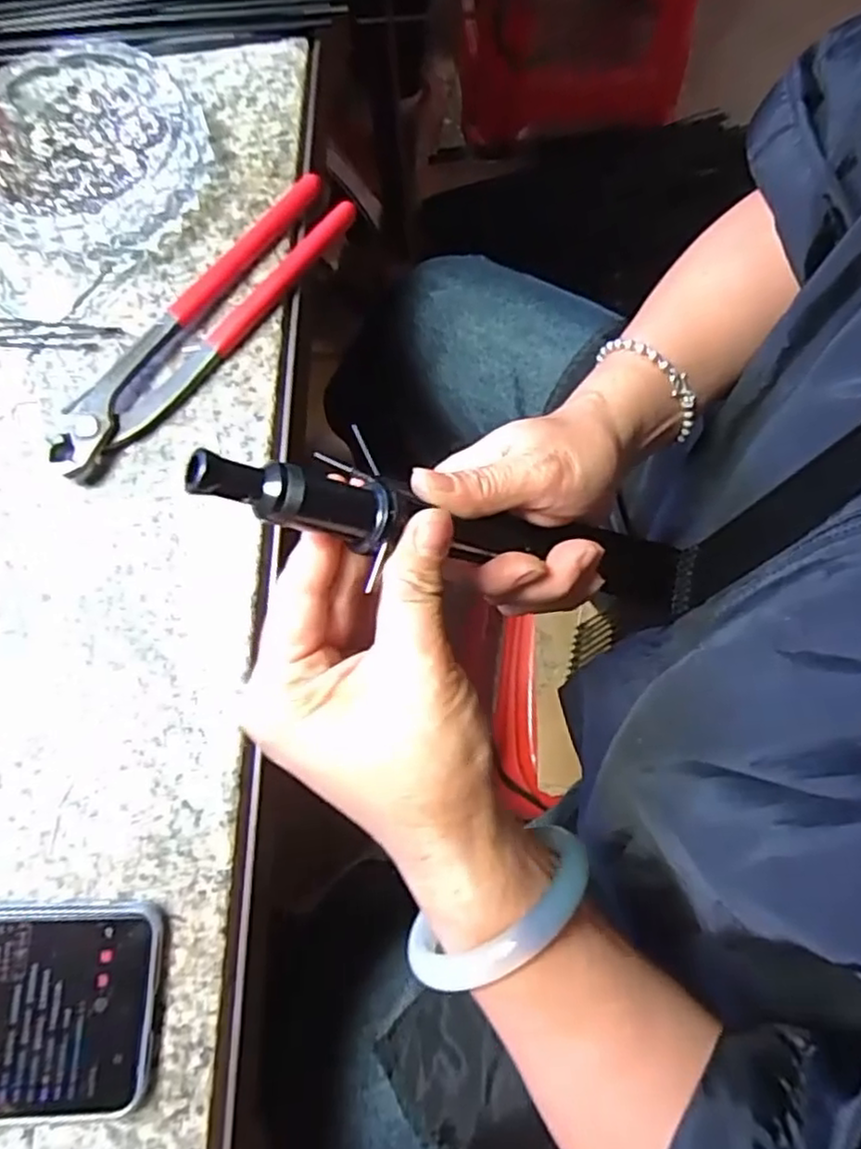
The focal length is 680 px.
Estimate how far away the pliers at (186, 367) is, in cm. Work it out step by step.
Edge pixels: (64, 477), (346, 199)
Actual size across the line of sight ≈ 20.1 cm
Apparent size = √((346 − 64)² + (477 − 199)²) = 396 px
Distance from the camera = focal length × actual size ÷ apparent size = 680 × 20.1 ÷ 396 = 34.5 cm
